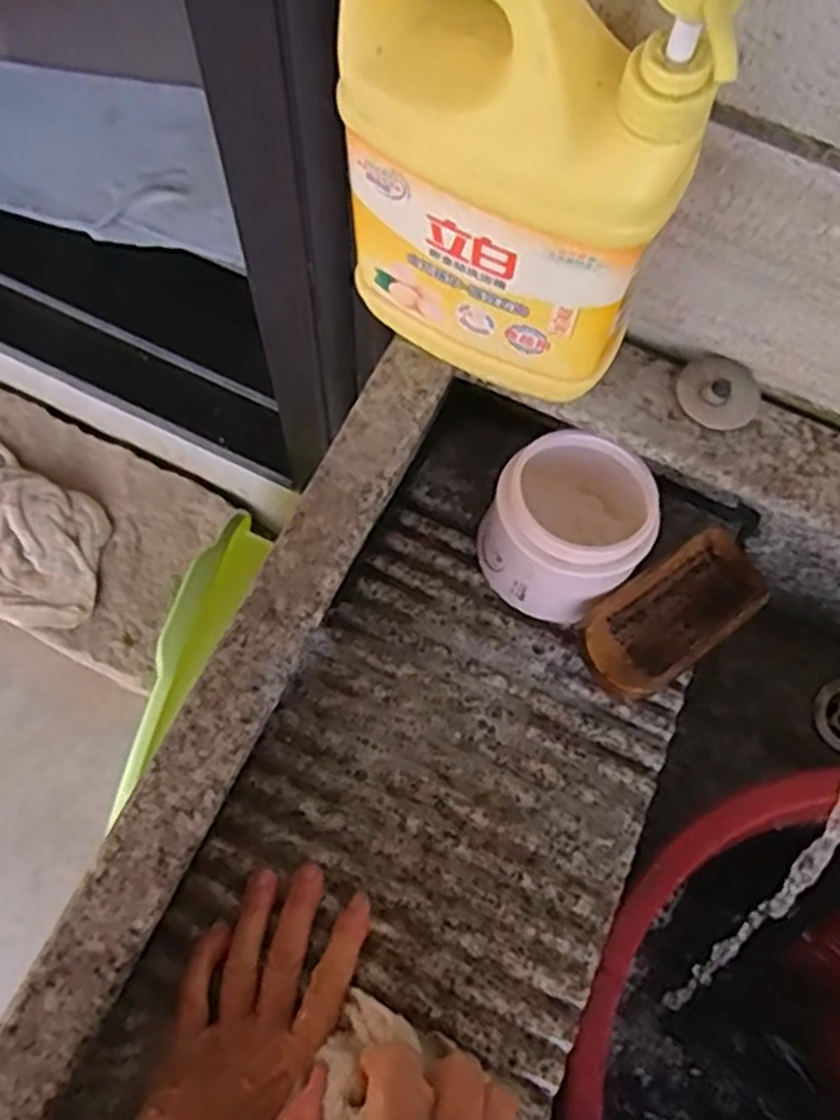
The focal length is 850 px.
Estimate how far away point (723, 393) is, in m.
0.477
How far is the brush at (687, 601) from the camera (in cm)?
51.2
